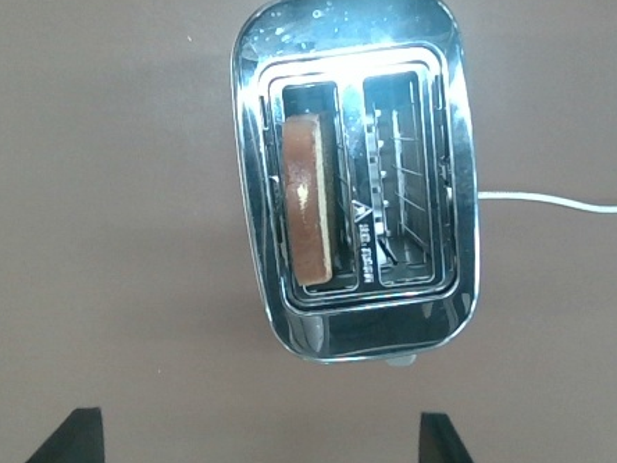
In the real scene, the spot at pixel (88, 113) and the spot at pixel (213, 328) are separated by 249 mm, point to point.
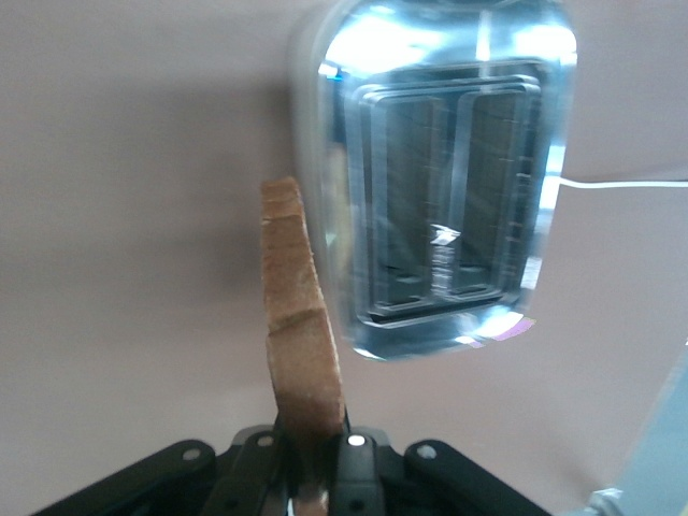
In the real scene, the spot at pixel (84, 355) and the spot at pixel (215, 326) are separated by 146 mm, point to point.
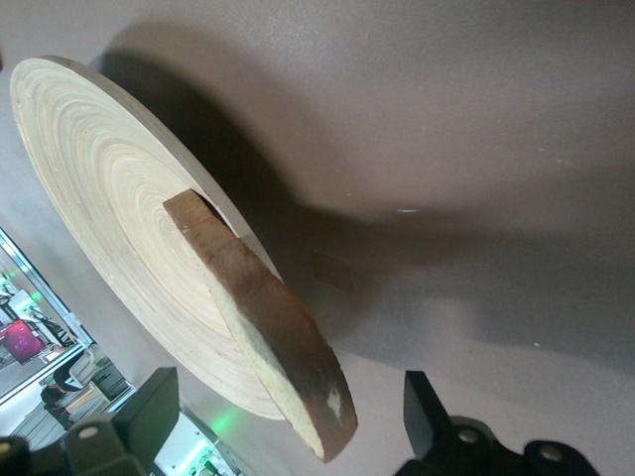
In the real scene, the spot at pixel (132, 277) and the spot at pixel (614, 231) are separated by 377 mm, point to point.
